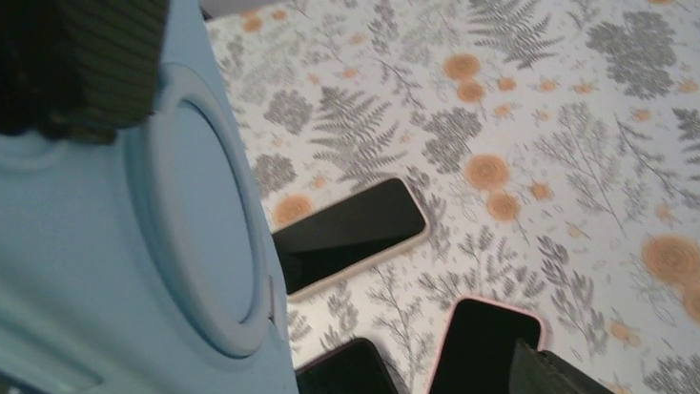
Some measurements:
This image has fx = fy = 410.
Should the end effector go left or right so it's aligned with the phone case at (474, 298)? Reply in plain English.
For the phone case at (474, 298), it's right.
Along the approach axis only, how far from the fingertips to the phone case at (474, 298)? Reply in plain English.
Still 20.9 cm.
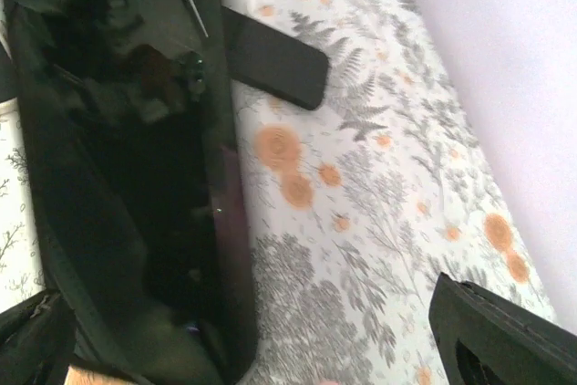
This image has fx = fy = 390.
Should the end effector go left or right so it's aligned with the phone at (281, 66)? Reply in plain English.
For the phone at (281, 66), it's right.
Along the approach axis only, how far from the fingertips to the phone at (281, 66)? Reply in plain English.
Still 30.8 cm.
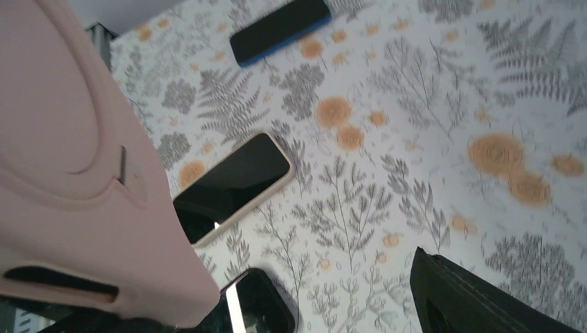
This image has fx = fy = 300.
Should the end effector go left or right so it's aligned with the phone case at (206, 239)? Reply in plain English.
For the phone case at (206, 239), it's left.
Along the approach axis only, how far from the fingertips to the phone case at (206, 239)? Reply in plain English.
Still 19.3 cm.
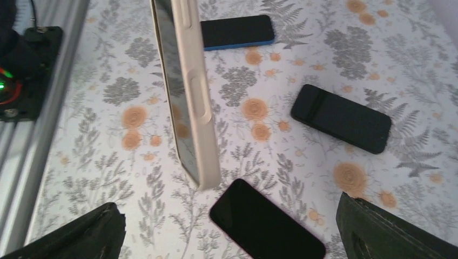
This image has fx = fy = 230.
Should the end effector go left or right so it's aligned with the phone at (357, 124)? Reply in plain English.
For the phone at (357, 124), it's right.
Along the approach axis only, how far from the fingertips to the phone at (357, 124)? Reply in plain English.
Still 25.8 cm.
